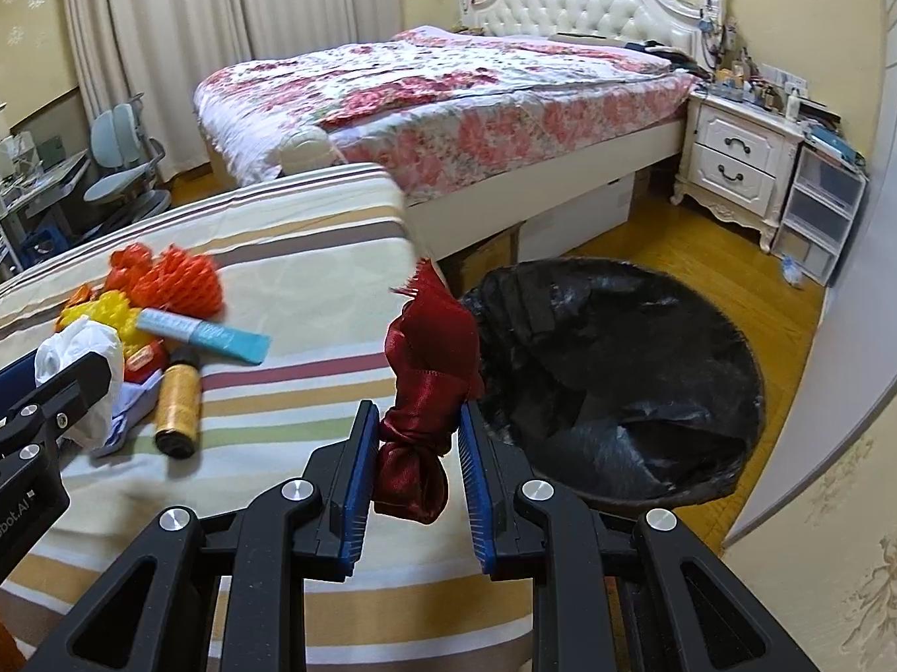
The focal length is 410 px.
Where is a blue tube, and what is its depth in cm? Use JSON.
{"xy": [208, 337], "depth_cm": 22.7}
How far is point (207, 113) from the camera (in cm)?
124.0
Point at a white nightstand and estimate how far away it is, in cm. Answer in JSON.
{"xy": [742, 165], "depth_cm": 117.9}
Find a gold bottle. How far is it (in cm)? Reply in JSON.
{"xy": [178, 406], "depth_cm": 18.3}
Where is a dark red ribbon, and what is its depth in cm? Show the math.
Pixel: (429, 370)
Edges: (396, 389), (479, 396)
Span in pixels = sqrt((479 - 396)^2 + (396 - 389)^2) = 83 px
Physical span ≈ 2.5 cm
Distance = focal length * physical span / span in pixels = 410 * 2.5 / 83 = 12.3 cm
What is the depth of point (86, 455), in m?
0.177
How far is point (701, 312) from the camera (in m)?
0.327
